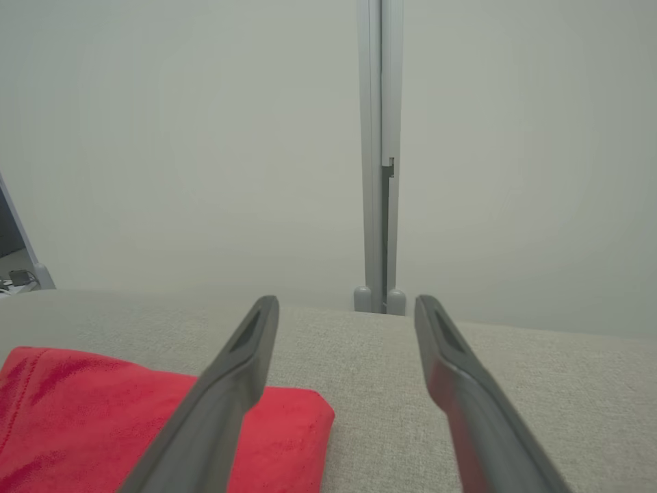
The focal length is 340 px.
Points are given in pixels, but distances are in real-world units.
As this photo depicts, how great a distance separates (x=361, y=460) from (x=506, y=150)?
0.531 m

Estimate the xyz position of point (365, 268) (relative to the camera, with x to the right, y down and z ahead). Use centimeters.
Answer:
(7.4, 4.5, 69.5)

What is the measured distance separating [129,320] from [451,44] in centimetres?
61.8

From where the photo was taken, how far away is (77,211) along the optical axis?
88.5cm

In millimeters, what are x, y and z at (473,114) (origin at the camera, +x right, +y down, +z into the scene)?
(235, -213, 554)

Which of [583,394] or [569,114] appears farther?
[569,114]

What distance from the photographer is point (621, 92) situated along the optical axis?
1.583 ft

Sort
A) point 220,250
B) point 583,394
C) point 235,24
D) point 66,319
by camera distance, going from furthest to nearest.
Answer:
1. point 220,250
2. point 235,24
3. point 66,319
4. point 583,394

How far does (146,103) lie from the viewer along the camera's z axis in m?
0.728

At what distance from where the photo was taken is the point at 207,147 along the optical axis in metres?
0.720

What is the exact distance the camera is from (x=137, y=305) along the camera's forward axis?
487 millimetres

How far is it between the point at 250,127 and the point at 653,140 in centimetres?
67.1

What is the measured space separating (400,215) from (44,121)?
867 millimetres

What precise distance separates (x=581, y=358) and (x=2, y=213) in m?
2.340

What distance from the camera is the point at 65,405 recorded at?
20.5 cm

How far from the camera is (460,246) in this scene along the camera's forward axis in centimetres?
62.0

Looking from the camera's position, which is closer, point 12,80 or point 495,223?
point 495,223

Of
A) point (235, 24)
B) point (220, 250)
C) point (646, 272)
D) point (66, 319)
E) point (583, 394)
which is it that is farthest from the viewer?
point (220, 250)

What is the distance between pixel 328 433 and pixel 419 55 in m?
0.569

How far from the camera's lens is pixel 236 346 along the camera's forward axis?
0.086 metres

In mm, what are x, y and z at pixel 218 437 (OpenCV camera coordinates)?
(-22, 38, 65)

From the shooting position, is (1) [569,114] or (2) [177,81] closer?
(1) [569,114]

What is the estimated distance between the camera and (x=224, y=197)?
0.744 m
